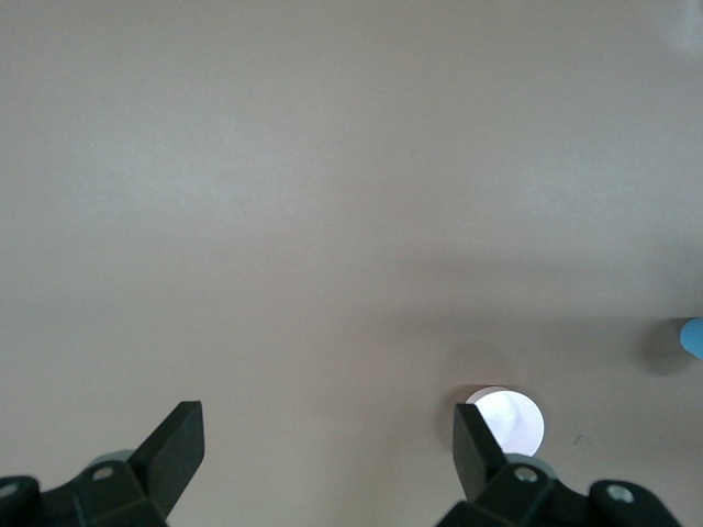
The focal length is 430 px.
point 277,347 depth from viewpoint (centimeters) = 62
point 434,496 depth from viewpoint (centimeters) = 66
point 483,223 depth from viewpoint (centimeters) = 61
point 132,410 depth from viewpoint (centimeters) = 63
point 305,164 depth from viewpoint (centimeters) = 59
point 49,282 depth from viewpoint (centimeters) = 60
